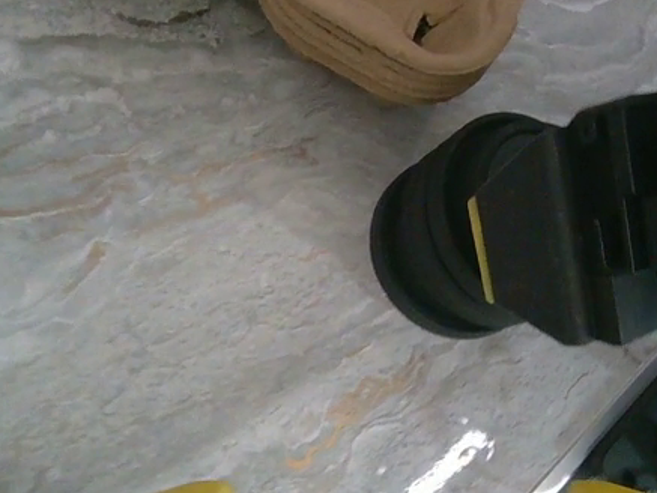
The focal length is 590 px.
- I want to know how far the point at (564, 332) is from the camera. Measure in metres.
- ~0.158 metres
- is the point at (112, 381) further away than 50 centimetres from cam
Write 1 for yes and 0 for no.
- 0
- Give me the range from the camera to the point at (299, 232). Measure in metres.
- ~0.268 metres
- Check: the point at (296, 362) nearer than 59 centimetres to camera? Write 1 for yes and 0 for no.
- 1
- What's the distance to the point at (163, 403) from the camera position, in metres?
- ~0.236 metres
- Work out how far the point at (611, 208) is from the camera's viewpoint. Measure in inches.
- ~5.8 inches
